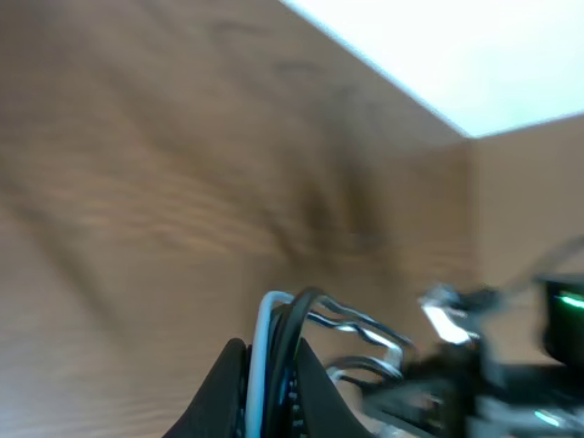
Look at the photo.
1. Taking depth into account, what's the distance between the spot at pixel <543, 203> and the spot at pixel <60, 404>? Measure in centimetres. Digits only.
97.0
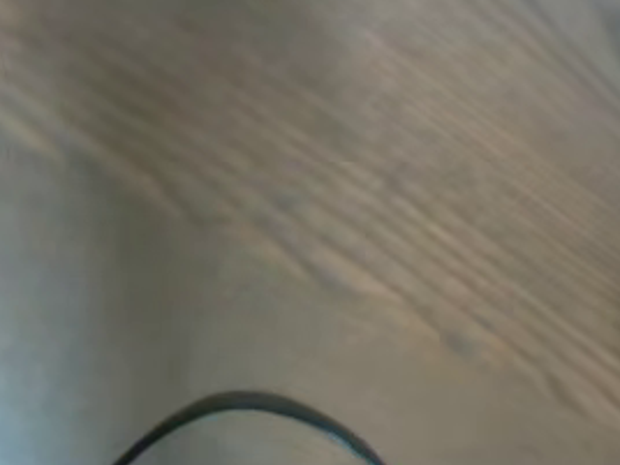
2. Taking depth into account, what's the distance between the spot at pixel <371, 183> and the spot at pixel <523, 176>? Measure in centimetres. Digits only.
10.5
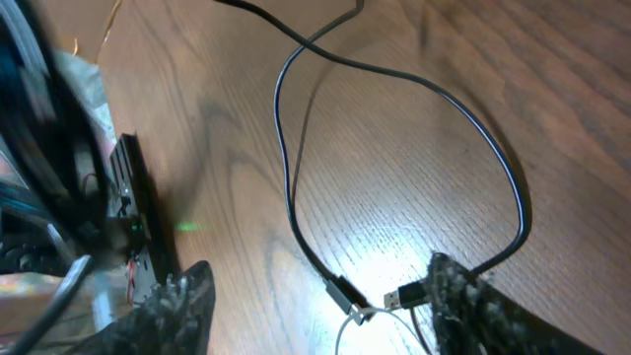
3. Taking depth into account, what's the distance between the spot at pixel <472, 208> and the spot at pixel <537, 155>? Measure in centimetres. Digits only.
4.8
